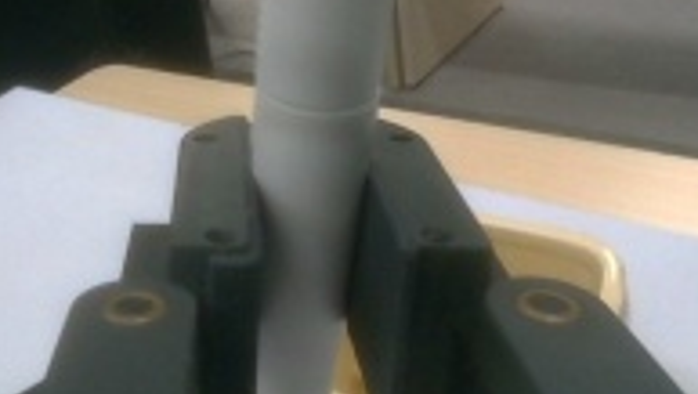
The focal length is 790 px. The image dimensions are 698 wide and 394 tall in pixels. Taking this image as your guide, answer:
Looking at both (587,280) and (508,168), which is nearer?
(587,280)

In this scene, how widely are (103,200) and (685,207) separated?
0.325 meters

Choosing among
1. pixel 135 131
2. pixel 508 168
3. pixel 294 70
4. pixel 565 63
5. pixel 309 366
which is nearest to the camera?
pixel 294 70

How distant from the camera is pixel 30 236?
0.444 meters

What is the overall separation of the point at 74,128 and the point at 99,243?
15.6cm

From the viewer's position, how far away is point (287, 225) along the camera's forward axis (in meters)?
0.088

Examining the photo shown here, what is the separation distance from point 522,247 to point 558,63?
200.8cm

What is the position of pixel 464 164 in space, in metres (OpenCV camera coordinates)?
(0.068, -0.021, 0.496)

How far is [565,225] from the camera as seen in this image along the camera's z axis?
0.409 meters

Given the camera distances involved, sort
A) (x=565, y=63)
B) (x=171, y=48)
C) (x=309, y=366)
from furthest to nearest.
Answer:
(x=565, y=63) > (x=171, y=48) > (x=309, y=366)

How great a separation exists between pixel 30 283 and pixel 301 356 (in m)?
0.353

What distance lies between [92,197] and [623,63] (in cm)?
187.3

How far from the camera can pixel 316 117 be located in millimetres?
80

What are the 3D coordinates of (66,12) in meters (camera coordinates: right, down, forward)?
(-0.505, -0.330, 1.334)

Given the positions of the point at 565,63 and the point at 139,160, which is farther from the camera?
the point at 565,63

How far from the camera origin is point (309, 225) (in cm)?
8.8

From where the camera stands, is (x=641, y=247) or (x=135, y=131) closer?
(x=641, y=247)

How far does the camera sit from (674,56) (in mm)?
2120

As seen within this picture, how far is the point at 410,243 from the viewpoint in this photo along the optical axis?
75 mm

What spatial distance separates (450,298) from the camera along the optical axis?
0.077m

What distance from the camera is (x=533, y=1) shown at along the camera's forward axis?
249.6 centimetres

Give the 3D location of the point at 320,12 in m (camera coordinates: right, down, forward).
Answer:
(-0.003, -0.017, 0.073)

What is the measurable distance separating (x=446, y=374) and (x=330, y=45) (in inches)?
1.32
